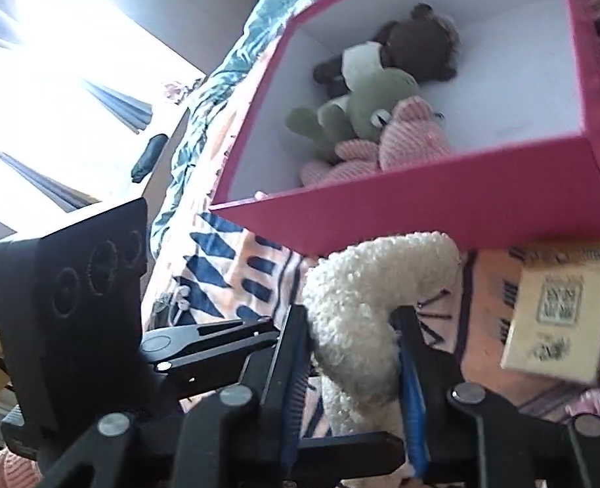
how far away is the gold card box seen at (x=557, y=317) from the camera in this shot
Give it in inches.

6.5 inches.

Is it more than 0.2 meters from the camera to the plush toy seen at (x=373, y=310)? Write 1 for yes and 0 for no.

0

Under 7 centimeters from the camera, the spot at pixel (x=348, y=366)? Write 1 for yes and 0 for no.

0

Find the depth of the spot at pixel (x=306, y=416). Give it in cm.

29.9 centimeters.

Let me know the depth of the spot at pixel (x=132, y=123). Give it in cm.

239.7 centimeters.

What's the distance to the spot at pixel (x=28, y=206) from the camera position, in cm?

201.3 centimeters.

